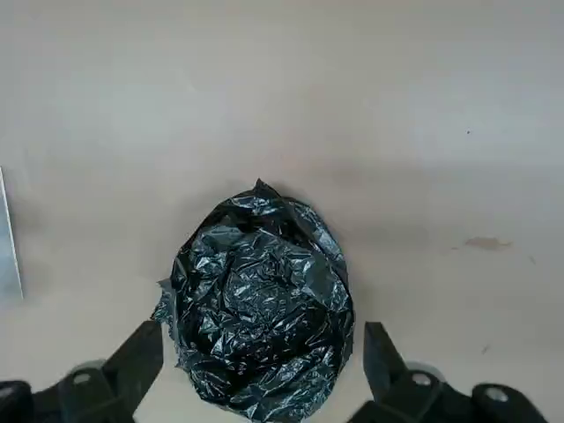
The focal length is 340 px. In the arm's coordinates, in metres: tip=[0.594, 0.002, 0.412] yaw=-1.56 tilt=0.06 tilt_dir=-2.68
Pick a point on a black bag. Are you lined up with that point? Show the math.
Black bag: at (256, 304)
Going straight down, the gripper lands at: (274, 211)
Error right in the image ≈ -0.036 m
Error up in the image ≈ -0.179 m
Image right, in the arm's axes = (cos(yaw), sin(yaw)) = (cos(-1.56), sin(-1.56)) = (0.011, -1.000)
Image up, in the arm's axes = (-sin(yaw), cos(yaw)) = (1.000, 0.011)
Move = error right · image right + error up · image up = -0.036 · (0.011, -1.000) + (-0.179) · (1.000, 0.011) = (-0.179, 0.034) m
Target = tip + move = (0.594, 0.002) + (-0.179, 0.034) = (0.415, 0.036) m
Length of the move = √((-0.179)² + 0.034²) = 0.182 m
Lined up (within 0.02 m)? 0.182 ≥ 0.02, so no
